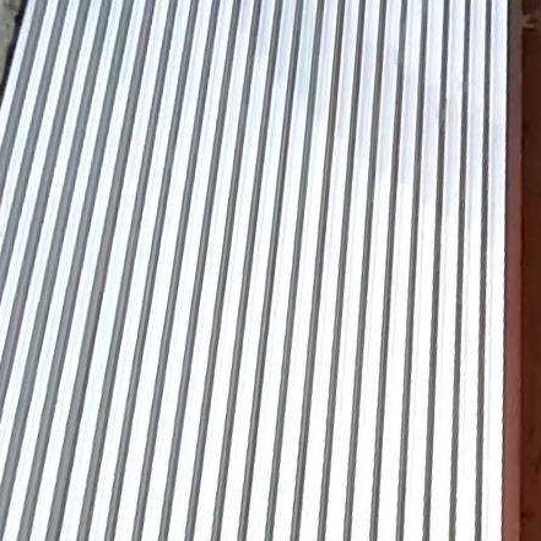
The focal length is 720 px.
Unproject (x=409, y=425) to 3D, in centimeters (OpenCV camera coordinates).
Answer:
(11.8, 13.0, 59.3)

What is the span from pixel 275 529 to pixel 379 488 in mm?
88

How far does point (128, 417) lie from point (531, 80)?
1.449 feet

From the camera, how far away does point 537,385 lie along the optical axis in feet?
1.68

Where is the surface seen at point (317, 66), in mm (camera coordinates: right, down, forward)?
(42, -178, 626)

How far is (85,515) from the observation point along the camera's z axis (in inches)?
22.63

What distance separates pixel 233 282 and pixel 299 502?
19.7cm

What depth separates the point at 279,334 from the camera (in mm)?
632

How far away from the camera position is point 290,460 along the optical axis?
1.957 feet

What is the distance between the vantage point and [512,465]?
0.50 meters

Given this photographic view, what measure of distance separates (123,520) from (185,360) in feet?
0.45

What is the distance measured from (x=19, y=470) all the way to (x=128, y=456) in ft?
0.26

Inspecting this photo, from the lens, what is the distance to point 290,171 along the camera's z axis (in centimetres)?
64.1

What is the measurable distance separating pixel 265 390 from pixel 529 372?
225 mm

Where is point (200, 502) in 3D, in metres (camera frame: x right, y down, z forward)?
(-0.054, 0.186, 0.585)

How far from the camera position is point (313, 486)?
58.3 centimetres

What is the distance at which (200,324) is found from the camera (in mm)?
644

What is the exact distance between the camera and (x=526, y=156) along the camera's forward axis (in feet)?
1.87
